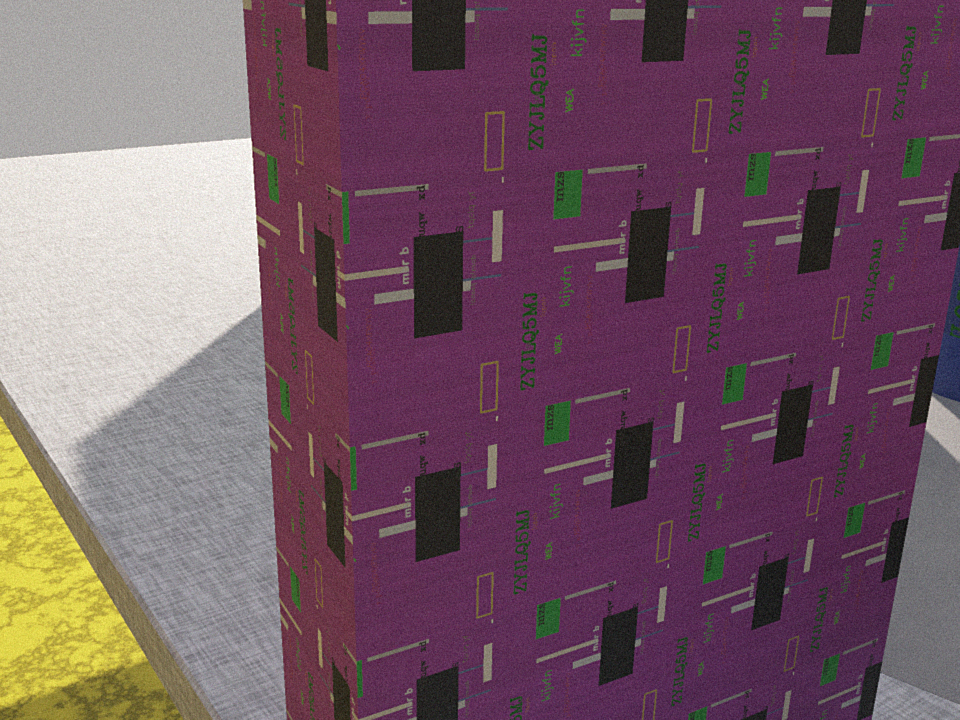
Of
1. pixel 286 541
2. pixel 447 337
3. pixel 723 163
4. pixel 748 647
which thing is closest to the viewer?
pixel 447 337

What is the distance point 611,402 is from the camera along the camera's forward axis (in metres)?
0.267

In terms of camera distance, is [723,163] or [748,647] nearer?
[723,163]

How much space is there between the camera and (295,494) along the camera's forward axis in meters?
0.277

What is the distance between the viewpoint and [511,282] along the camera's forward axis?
241 mm

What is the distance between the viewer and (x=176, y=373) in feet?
2.218

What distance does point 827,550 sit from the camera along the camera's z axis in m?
0.332

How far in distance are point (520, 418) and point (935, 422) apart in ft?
1.480

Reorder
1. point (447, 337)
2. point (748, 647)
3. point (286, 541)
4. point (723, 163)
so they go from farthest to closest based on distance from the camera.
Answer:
point (748, 647) > point (286, 541) > point (723, 163) > point (447, 337)

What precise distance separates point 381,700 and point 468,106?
0.478 feet

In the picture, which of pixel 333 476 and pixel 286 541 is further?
pixel 286 541

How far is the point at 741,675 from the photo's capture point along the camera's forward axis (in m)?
0.331

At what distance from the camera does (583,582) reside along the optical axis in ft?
0.930

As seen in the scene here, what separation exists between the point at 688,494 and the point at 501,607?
6.2 centimetres

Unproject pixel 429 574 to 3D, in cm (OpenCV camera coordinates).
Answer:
(-1.2, 5.2, 25.7)

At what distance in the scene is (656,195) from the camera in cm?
25.3

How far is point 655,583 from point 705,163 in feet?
0.388

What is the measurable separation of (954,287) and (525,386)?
1.570ft

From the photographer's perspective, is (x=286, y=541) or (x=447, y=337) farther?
(x=286, y=541)

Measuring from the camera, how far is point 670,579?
0.985 feet

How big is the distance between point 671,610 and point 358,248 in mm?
152

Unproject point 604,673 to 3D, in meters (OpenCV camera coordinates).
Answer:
(0.035, 0.089, 0.300)

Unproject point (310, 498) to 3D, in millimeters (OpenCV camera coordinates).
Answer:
(-43, 35, 266)
